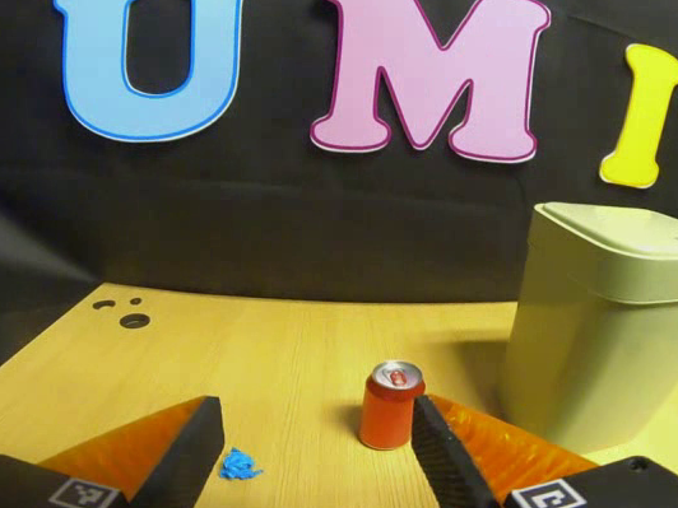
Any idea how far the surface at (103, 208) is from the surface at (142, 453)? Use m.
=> Roughly 0.65 metres.
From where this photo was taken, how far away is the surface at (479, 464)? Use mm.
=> Approximately 101 millimetres.
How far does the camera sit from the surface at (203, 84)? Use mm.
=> Estimated at 526 millimetres.
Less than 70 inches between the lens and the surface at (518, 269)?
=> yes
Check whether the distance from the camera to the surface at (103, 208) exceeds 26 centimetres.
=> yes
